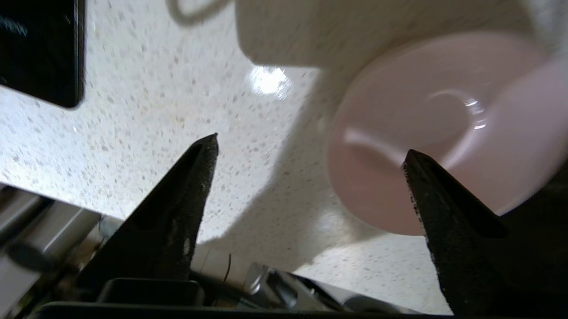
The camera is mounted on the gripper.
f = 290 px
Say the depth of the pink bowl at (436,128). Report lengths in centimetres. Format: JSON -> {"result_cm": 19.6}
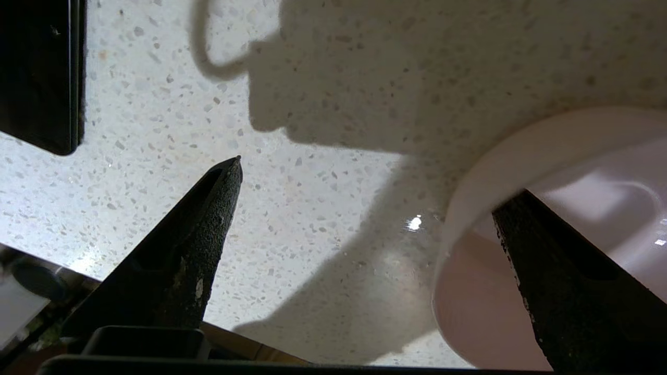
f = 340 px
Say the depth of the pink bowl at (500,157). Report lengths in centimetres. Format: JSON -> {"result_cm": 12.6}
